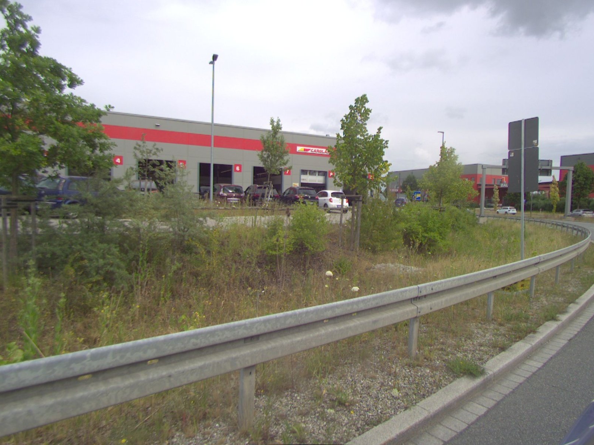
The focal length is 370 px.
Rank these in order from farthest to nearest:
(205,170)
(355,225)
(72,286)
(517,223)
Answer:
(205,170) → (517,223) → (355,225) → (72,286)

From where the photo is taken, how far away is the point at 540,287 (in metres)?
7.11

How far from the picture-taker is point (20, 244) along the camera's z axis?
8.56m

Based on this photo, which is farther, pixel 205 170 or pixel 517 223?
pixel 205 170

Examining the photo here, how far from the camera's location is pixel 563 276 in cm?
870

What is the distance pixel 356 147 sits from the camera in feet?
41.8

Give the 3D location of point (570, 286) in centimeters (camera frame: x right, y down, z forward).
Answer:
(552, 124, 727)

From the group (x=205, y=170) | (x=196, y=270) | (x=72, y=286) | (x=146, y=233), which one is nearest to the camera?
(x=72, y=286)

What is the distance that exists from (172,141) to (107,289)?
1018 inches

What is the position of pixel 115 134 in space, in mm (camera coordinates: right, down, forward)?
(-14760, -6897, 30476)

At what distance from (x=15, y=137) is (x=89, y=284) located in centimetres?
331

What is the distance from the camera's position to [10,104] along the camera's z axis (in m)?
7.06

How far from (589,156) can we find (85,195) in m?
91.2

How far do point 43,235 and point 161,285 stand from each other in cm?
265

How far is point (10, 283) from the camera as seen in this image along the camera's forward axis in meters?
7.39

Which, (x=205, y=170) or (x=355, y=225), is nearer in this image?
(x=355, y=225)

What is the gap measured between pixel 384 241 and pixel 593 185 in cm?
6990

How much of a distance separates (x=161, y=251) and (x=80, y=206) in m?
2.01

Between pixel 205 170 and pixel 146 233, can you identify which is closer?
pixel 146 233

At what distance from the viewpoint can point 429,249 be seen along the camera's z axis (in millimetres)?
17956

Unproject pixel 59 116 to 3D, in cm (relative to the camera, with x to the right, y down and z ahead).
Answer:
(-512, -220, 809)

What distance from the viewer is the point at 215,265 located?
938cm

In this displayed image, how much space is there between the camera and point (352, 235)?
42.4 feet
